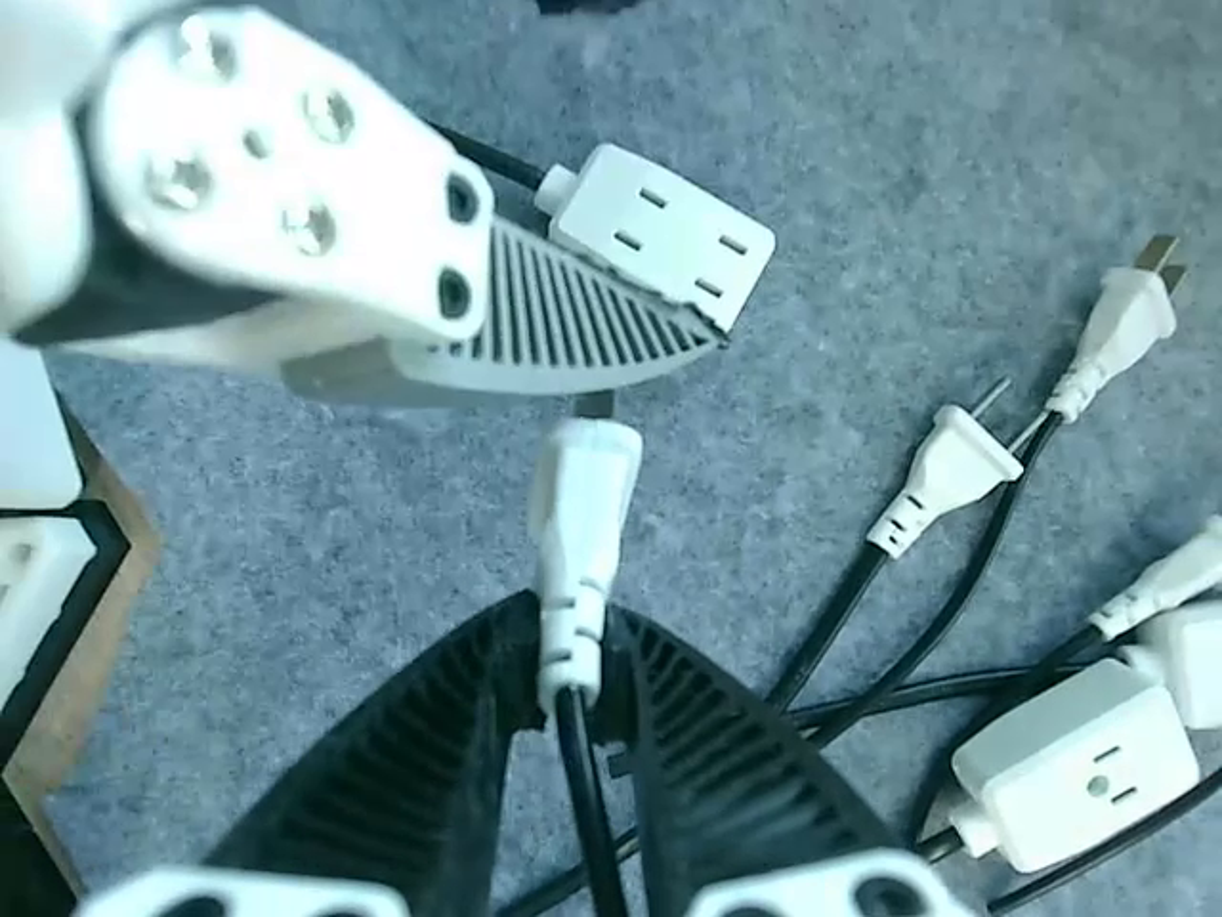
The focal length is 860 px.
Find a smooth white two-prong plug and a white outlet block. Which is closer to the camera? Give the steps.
Smooth white two-prong plug: pixel (961, 463), depth ≈ 20.8 cm
White outlet block: pixel (44, 549), depth ≈ 18.6 cm
Comparison: 18.6 < 20.8
Closer: white outlet block
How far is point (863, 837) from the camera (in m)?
0.08
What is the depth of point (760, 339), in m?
0.22
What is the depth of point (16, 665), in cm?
18.7
